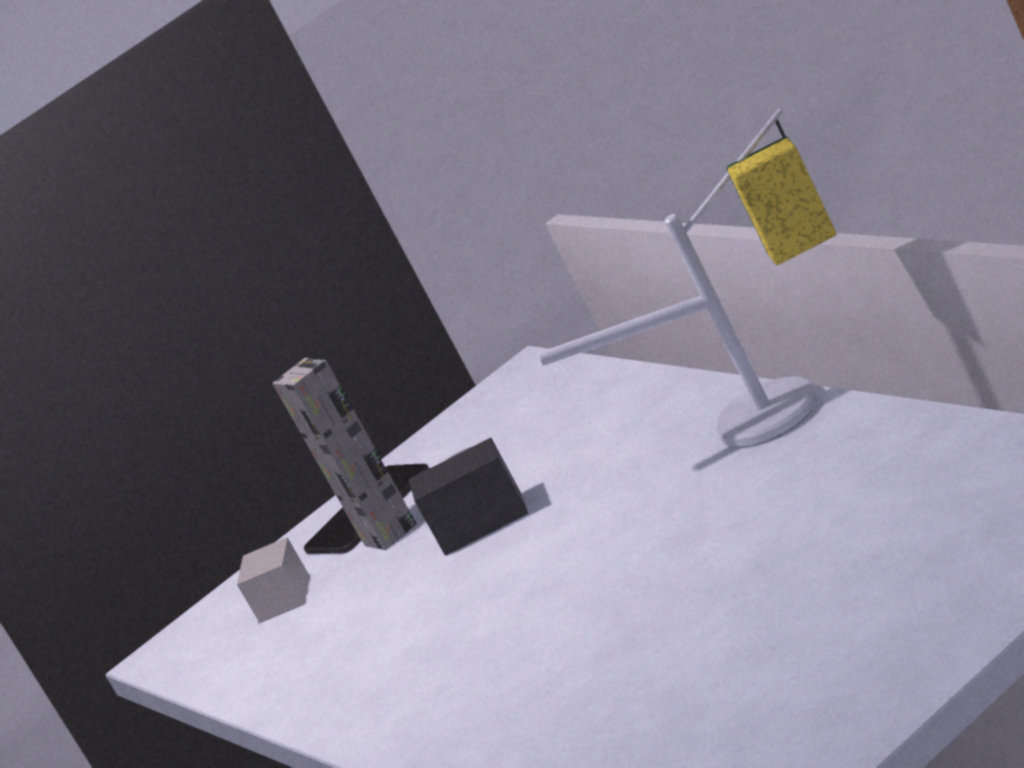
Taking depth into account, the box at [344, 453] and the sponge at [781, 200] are 0.5 m apart.
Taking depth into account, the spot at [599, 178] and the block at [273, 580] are 2.8 m apart.
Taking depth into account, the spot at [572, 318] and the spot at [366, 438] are 2.2 m apart.
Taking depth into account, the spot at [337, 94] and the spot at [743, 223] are 2.2 m apart.
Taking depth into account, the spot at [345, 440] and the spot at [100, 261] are 0.4 m apart.
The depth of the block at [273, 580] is 2.9 m.
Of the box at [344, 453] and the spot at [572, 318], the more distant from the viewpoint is the spot at [572, 318].
